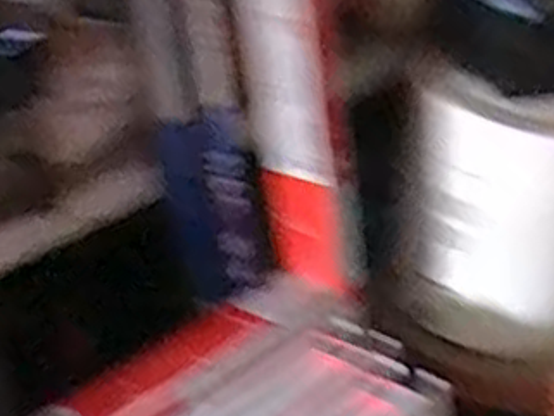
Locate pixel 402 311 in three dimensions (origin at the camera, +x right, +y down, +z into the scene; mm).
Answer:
(168, 140, 1429)

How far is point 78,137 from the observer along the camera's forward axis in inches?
47.79

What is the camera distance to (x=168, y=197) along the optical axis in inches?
51.71

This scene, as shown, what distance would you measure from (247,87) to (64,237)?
291 millimetres

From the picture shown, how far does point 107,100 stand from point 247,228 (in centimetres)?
22.4

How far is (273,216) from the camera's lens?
120.6 centimetres

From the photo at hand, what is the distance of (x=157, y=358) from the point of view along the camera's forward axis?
3.638 ft

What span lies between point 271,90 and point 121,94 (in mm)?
192

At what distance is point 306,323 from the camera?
1.194 metres

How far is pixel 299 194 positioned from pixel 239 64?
164mm

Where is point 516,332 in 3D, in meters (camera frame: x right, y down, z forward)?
(0.312, 0.164, 1.413)

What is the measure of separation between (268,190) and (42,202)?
0.268m

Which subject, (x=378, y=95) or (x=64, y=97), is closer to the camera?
(x=64, y=97)

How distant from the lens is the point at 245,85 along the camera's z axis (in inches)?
45.21

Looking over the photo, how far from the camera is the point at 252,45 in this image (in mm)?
1120

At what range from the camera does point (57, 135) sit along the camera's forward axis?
1208 millimetres

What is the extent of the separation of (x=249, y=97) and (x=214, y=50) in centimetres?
6.4

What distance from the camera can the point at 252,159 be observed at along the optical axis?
118.0 centimetres

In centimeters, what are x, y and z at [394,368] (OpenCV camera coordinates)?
(12.9, 18.0, 118.3)
